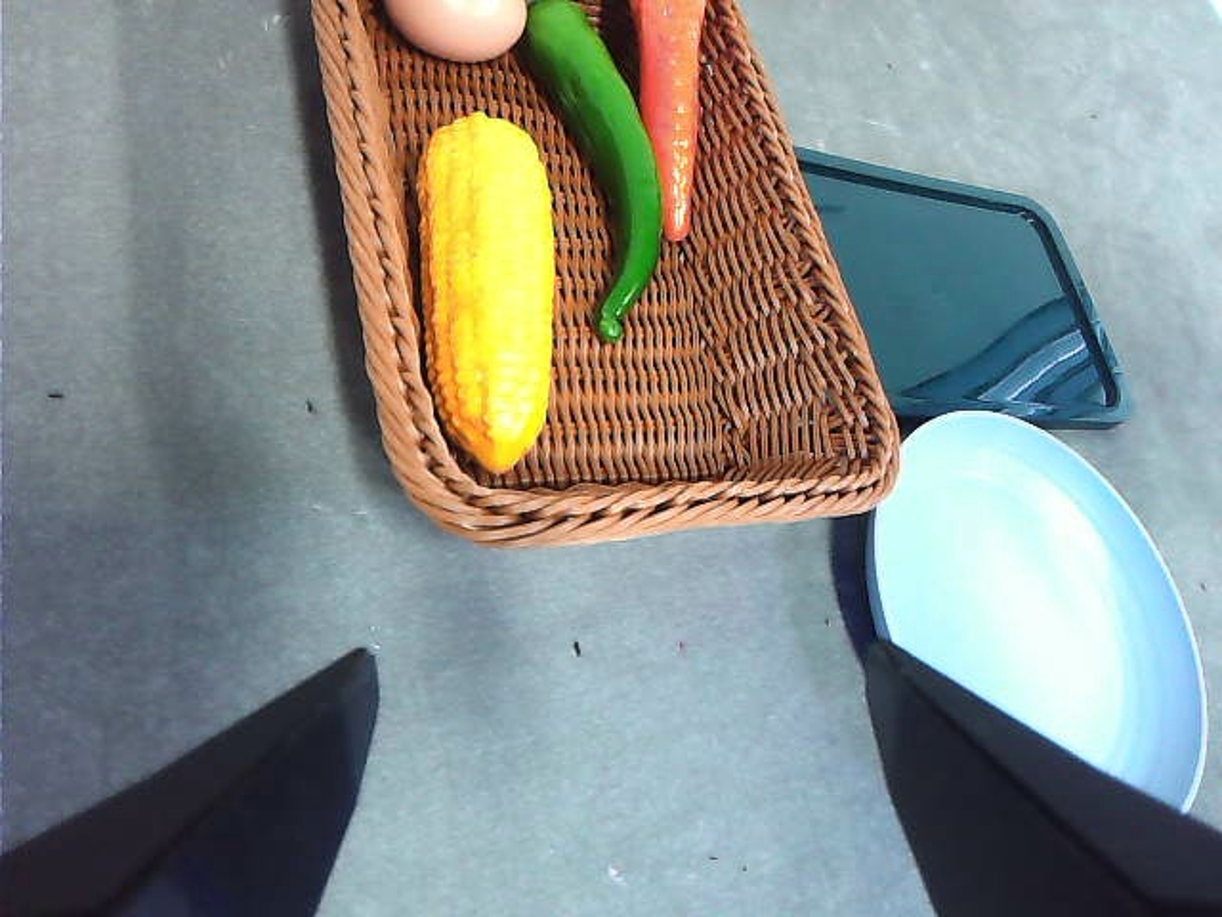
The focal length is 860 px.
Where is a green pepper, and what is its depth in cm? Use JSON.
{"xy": [569, 62], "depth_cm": 37.2}
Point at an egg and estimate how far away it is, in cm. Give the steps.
Pixel: (455, 29)
Endpoints: (400, 31), (522, 31)
Size in pixels = 522 − 400 = 122 px
True size ≈ 5.0 cm
Distance = focal length × true size ÷ size in pixels = 860 × 5.0 ÷ 122 = 35.2 cm
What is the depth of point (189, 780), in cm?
8.6
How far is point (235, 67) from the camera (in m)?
0.339
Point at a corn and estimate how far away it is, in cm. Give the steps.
Pixel: (485, 195)
Endpoints: (423, 296), (553, 290)
Size in pixels = √((553 − 423)² + (296 − 290)²) = 130 px
True size ≈ 4.4 cm
Distance = focal length × true size ÷ size in pixels = 860 × 4.4 ÷ 130 = 29.1 cm
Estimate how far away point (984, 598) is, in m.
0.408
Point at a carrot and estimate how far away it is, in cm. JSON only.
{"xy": [680, 48], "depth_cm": 37.9}
